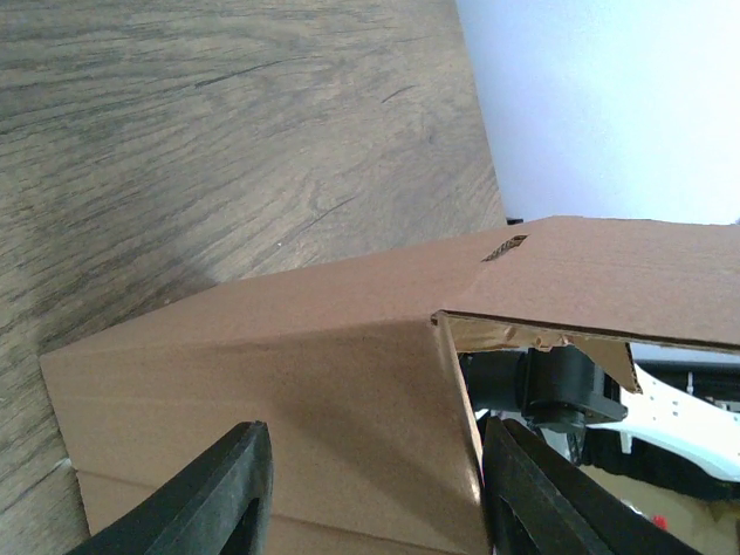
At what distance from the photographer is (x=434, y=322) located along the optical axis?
0.261 feet

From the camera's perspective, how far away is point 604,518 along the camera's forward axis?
0.180 ft

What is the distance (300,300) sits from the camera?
13.8 cm

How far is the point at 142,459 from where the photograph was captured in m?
0.151

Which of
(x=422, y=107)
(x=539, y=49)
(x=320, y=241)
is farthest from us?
(x=539, y=49)

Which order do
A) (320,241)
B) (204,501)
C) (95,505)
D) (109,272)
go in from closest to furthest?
(204,501) → (95,505) → (109,272) → (320,241)

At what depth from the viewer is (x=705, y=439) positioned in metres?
0.414

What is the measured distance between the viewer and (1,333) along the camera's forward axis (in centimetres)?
17.4

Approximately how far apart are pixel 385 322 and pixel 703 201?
0.649 metres

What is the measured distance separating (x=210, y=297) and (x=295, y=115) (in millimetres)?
159

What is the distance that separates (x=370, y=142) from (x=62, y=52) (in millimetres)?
230

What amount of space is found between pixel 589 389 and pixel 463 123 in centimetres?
33.1

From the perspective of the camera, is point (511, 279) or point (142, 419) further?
point (142, 419)

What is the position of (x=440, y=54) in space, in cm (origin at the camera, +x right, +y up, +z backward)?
(7.9, 24.8, -50.7)

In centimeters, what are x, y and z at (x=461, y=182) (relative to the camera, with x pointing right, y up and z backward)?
(10.8, 11.1, -53.6)

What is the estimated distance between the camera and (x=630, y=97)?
55.3 cm

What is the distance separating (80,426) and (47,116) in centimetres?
12.7

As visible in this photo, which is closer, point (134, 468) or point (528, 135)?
point (134, 468)

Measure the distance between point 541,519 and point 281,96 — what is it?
0.296 meters

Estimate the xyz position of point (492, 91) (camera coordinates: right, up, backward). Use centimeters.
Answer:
(16.7, 25.4, -62.4)

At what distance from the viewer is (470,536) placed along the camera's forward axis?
3.26 inches

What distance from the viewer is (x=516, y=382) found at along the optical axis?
438mm

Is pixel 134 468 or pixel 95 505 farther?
pixel 95 505
